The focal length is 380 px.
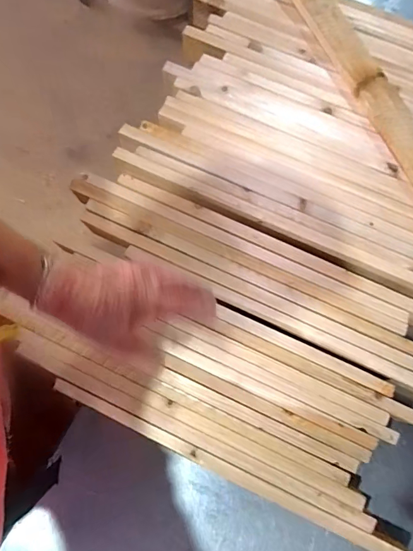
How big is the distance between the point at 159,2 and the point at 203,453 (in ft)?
4.526

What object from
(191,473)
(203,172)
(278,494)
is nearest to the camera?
(278,494)

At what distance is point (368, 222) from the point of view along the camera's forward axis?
0.551 m

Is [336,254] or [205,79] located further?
[205,79]

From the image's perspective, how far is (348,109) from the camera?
1.948 ft

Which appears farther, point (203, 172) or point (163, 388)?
point (203, 172)

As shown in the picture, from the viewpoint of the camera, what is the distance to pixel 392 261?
536 mm

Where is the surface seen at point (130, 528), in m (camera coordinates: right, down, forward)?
(-0.102, 0.342, 0.482)

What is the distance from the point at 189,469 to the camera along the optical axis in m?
0.500

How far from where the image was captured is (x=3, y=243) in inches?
13.93

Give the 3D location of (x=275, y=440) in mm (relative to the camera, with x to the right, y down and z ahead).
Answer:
(87, 212, 467)

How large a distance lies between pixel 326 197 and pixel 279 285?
0.489 ft

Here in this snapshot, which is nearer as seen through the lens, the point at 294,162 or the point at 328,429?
the point at 328,429

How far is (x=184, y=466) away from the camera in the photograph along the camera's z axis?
1.647 feet

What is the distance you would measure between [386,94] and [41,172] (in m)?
1.268

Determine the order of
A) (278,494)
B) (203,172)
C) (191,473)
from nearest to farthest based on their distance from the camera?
(278,494) → (191,473) → (203,172)

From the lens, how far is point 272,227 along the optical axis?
545 mm

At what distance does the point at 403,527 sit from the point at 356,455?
14.1 centimetres

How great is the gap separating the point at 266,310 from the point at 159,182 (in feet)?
0.779

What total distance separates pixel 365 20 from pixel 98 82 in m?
1.567

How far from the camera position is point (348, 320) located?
50.8 cm

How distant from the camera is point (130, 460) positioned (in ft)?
1.665

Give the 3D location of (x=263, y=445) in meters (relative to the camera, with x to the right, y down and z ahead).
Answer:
(0.073, 0.218, 0.465)
